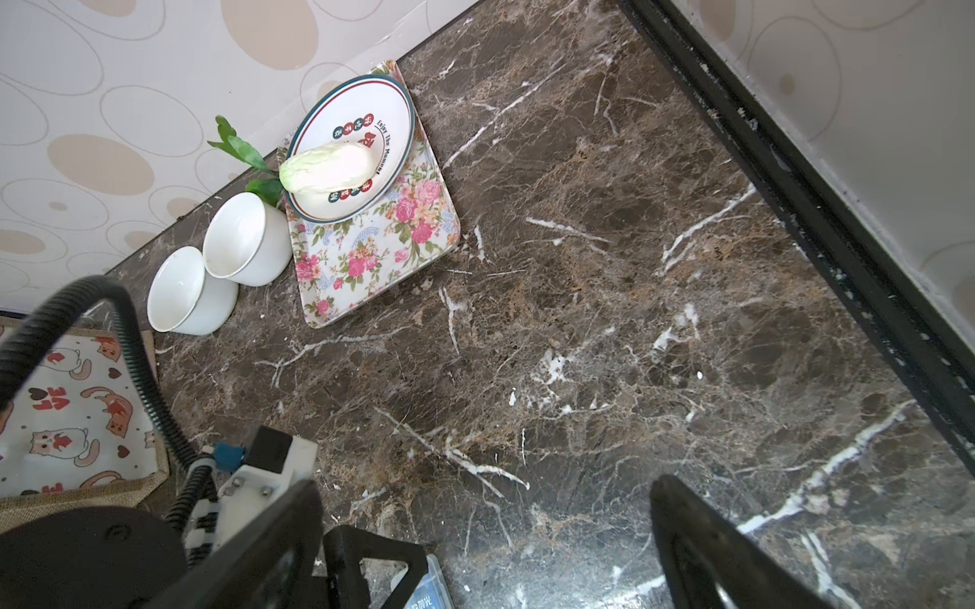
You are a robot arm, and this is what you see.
(1) How far is the pale vegetable from the end of the gripper fingers?
Solution: 39.6 centimeters.
